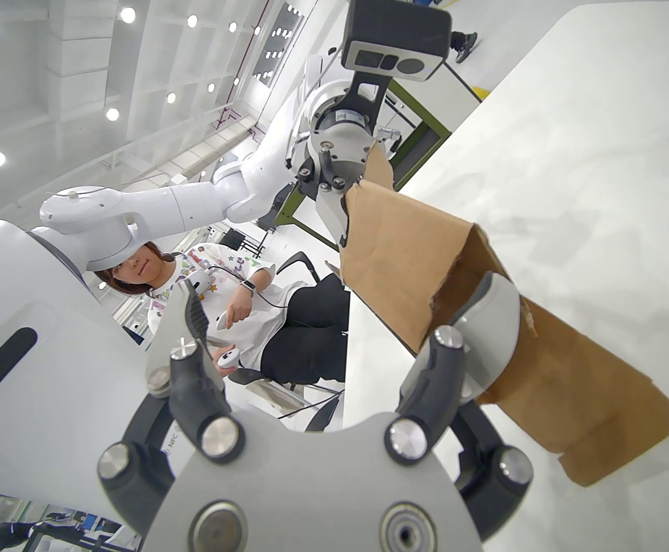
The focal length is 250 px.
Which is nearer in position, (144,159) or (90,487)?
(90,487)

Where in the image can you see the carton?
(407, 250)

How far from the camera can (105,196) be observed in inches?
15.45

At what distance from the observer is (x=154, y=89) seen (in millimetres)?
4015

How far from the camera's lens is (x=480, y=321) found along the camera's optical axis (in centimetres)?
8.0

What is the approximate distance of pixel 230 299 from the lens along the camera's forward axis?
84.1 cm

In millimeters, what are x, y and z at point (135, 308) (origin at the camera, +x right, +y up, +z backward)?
(-3501, -856, -4189)

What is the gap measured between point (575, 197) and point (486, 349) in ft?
0.81

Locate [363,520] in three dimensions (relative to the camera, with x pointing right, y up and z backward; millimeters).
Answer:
(6, -52, -45)

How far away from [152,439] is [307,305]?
0.80 metres

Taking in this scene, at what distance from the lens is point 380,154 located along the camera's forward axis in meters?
0.22

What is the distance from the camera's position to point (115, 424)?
29.3 cm

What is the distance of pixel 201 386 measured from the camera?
0.07m

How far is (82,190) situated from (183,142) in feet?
19.46

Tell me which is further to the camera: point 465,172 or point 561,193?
point 465,172

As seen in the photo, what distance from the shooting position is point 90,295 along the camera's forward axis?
0.33 m

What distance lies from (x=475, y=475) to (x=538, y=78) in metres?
0.49

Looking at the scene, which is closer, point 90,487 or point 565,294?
point 565,294
